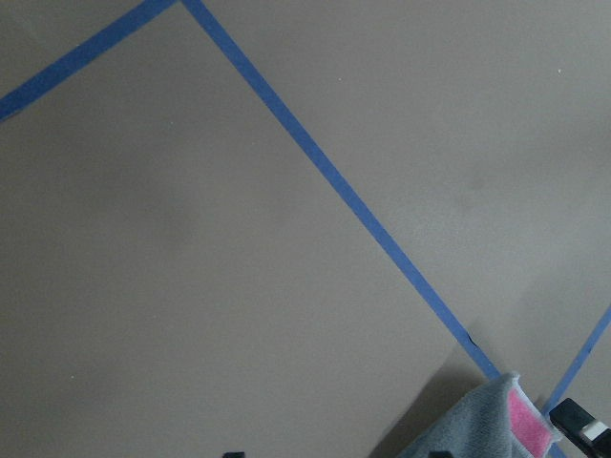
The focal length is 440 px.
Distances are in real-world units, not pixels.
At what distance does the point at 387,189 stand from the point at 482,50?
13.6 cm

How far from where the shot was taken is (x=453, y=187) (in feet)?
1.06

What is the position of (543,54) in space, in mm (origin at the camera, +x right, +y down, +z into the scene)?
(191, -142, 355)

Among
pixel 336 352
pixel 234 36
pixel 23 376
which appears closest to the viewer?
pixel 23 376

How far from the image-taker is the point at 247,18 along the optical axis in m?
0.27

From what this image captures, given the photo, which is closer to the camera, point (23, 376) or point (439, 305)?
point (23, 376)

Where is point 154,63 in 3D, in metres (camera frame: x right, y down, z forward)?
(-0.086, -0.096, 0.252)

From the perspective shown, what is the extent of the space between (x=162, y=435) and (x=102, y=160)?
0.16 m

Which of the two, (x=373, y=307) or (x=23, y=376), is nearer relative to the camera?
(x=23, y=376)

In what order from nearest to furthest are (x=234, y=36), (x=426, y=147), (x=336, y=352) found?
(x=234, y=36) → (x=336, y=352) → (x=426, y=147)

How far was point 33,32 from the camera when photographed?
0.23m

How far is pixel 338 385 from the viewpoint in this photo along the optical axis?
0.29 m

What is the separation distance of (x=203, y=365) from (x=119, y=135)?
0.14m

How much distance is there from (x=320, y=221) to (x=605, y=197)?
0.27 m

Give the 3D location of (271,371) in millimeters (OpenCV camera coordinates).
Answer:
(-21, 88, 277)

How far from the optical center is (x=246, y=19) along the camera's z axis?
0.889 feet

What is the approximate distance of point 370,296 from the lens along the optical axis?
11.83 inches

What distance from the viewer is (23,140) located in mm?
230

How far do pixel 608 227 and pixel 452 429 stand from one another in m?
0.23

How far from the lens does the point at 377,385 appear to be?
30.3 cm

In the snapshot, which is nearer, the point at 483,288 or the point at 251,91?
the point at 251,91

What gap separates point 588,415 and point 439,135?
0.24 m

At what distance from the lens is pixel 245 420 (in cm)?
27.1
